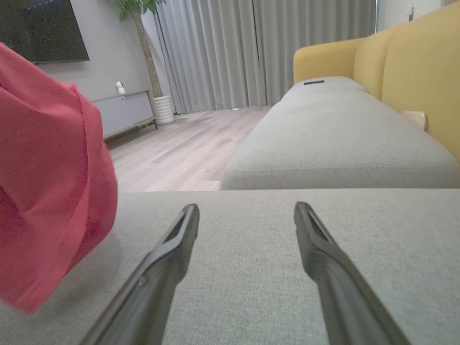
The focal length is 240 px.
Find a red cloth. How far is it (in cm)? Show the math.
Pixel: (26, 183)
Opposite edges: (26, 60), (26, 312)
Span in pixels = 312 - 60 = 252 px
Actual span ≈ 20.7 cm
Depth = focal length · actual span / span in pixels = 240 · 20.7 / 252 = 19.7 cm
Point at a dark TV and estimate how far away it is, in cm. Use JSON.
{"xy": [33, 25], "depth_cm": 183.9}
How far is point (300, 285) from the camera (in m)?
0.203
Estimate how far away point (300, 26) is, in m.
3.021
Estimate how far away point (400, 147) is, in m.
0.529
